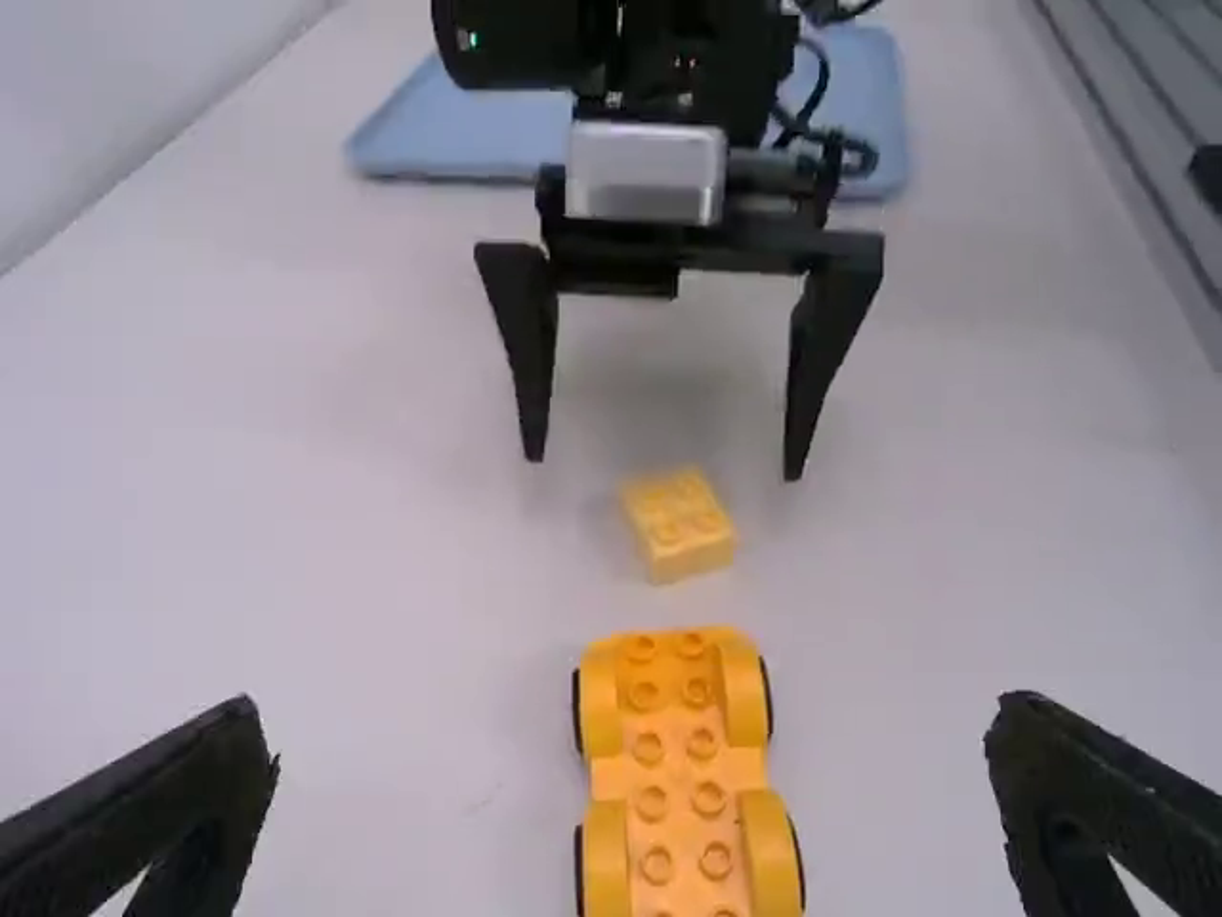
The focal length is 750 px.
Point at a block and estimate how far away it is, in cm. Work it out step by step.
Pixel: (684, 533)
Edge pixels: (666, 475), (697, 574)
Size in the image = √((697 - 666)² + (574 - 475)²) = 104 px
Actual size ≈ 4.2 cm
Distance from the camera = focal length · actual size / size in the image = 750 · 4.2 / 104 = 30.3 cm
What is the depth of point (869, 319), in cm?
38.7
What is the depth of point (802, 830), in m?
0.225
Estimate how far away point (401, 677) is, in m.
0.264
